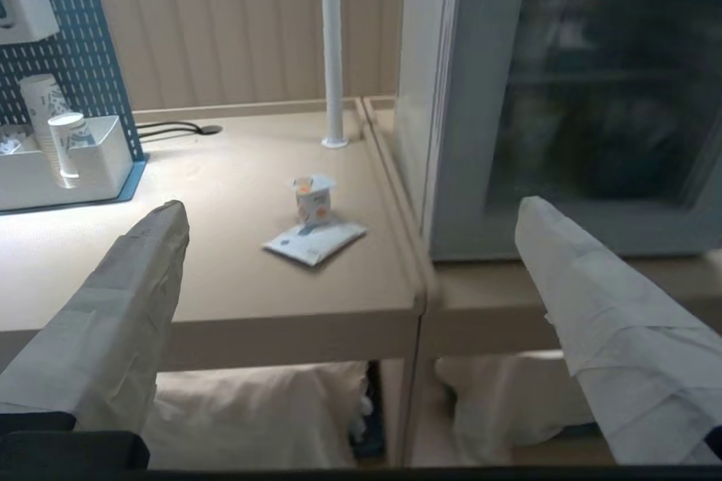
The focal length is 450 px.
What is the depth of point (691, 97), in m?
0.47
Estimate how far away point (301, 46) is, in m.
1.03
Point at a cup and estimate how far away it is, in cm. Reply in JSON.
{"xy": [311, 186], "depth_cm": 66.3}
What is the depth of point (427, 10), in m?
0.54
